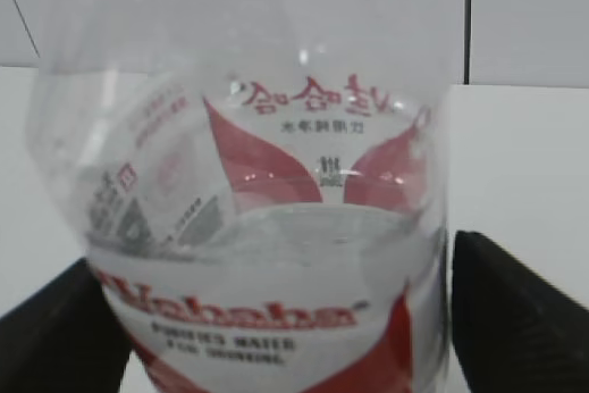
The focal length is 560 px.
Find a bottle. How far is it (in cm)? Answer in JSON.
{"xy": [195, 42], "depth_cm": 45.5}
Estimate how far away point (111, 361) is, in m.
0.108
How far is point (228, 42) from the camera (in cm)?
44.4
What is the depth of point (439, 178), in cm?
31.6
